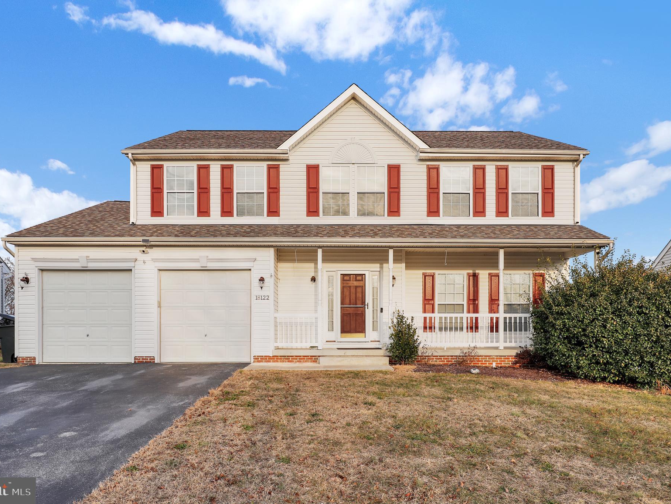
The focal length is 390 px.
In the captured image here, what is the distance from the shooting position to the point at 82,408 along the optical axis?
6.66 meters

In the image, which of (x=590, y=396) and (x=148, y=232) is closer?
(x=590, y=396)

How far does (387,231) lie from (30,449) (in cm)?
860

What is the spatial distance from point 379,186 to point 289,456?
28.5 ft

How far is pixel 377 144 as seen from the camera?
11985 millimetres

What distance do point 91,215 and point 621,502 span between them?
45.8 feet

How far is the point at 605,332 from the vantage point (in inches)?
337

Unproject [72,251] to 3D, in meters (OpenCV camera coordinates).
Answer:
(-7.04, -0.02, 10.49)

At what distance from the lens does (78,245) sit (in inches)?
411

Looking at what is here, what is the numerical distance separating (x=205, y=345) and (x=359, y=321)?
4384 millimetres

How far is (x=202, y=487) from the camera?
3975 mm

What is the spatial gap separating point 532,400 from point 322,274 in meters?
6.28

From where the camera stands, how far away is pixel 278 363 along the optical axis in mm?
10295

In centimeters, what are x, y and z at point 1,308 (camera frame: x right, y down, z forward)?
(-1537, 256, 1796)

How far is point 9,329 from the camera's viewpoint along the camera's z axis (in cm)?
1074

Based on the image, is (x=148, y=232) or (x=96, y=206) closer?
(x=148, y=232)

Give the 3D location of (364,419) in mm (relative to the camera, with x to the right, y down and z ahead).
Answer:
(445, 2567, 6048)

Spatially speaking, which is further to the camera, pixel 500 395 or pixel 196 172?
pixel 196 172

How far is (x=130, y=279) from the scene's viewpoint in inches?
418

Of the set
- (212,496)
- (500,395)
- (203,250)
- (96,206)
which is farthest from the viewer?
(96,206)

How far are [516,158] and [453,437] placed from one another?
9.33m

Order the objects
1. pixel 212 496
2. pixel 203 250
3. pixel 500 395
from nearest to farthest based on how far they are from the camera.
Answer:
pixel 212 496 → pixel 500 395 → pixel 203 250

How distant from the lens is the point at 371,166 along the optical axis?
12.0 m
